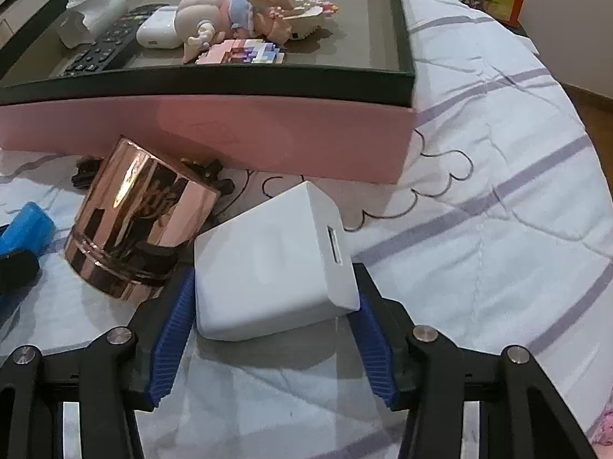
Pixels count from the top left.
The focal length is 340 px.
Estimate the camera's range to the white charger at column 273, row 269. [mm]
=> 97
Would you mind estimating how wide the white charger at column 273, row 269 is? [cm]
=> 5.0
